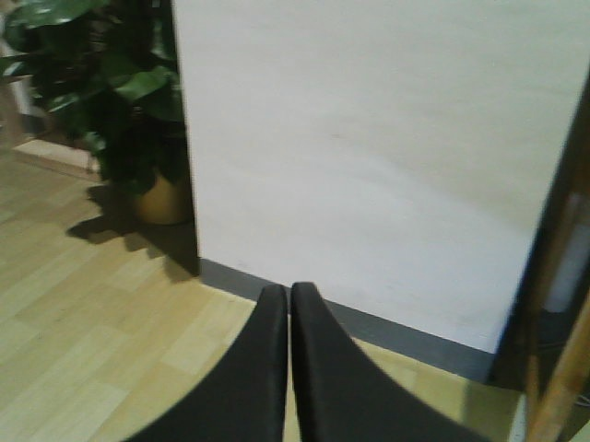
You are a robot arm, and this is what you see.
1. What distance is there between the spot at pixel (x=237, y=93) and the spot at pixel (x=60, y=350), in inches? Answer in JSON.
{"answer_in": 34.4}
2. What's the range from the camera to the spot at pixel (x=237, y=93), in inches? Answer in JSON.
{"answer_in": 44.8}
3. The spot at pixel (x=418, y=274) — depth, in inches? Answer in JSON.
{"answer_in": 45.7}
